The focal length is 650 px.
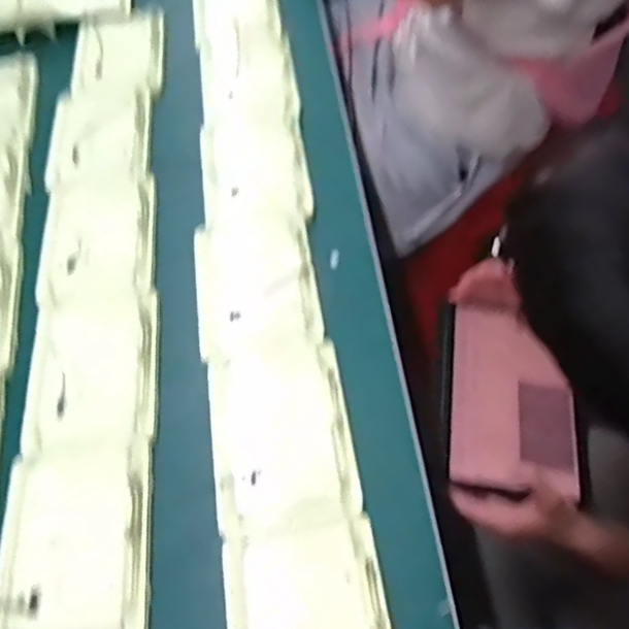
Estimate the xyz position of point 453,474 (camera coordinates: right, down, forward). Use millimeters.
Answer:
(154, 178, 721)

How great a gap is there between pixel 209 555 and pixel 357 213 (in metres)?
0.315

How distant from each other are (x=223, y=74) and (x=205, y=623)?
526 millimetres

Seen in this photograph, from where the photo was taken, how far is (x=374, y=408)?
1.563ft

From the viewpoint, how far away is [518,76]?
31.80 inches

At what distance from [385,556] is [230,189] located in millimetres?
347

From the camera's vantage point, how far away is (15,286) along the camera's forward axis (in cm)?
55.2

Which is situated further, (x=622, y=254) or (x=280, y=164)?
(x=280, y=164)

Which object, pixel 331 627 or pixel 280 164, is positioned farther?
pixel 280 164

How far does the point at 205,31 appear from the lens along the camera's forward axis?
729 mm

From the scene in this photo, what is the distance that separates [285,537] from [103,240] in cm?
30.2

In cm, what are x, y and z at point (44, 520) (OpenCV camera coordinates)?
(-18.1, 13.8, 43.6)

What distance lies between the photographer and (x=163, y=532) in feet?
1.445

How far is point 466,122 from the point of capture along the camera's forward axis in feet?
2.764

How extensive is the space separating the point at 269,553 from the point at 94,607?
0.375 feet

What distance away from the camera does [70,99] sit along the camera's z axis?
0.682m

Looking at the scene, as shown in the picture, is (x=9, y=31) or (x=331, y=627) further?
(x=9, y=31)

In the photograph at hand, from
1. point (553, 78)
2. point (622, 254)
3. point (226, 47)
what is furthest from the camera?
point (553, 78)

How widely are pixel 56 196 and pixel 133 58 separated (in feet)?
0.658

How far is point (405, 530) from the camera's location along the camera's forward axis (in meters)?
0.428

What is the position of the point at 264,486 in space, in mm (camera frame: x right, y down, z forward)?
(-34, 118, 445)

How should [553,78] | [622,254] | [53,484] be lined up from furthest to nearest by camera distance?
[553,78]
[53,484]
[622,254]

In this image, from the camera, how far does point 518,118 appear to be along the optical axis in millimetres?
841
